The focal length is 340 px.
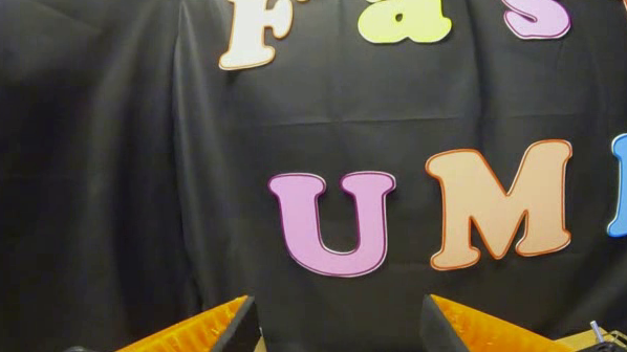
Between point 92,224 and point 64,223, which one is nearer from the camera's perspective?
point 64,223

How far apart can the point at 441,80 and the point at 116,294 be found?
1.014 meters

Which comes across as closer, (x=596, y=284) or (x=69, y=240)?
(x=69, y=240)

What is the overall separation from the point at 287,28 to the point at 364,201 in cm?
63.6

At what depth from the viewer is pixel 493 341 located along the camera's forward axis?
105mm

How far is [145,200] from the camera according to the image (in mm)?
837

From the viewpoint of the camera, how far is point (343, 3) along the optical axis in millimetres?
892

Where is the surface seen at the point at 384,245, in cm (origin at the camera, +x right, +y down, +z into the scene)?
(17.8, 20.5, 82.9)

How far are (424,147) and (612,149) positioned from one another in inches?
22.17

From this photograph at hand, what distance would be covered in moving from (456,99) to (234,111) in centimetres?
64.1

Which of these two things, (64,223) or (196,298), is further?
(196,298)

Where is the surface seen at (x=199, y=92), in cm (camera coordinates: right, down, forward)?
(-37.7, -30.2, 102.2)

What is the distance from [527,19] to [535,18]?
0.087ft

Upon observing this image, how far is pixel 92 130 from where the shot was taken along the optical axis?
680mm

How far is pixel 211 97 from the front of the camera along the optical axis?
1.008m

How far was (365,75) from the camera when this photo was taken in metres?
0.860

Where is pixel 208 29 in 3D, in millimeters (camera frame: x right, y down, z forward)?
(-385, -578, 1044)

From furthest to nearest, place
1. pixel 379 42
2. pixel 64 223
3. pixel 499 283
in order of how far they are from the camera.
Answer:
pixel 379 42 → pixel 499 283 → pixel 64 223

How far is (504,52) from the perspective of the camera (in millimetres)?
743

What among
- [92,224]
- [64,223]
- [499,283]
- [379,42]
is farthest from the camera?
[379,42]

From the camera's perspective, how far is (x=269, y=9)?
3.199 feet

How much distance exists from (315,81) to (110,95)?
572 mm

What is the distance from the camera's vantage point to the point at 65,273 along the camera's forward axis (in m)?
0.530
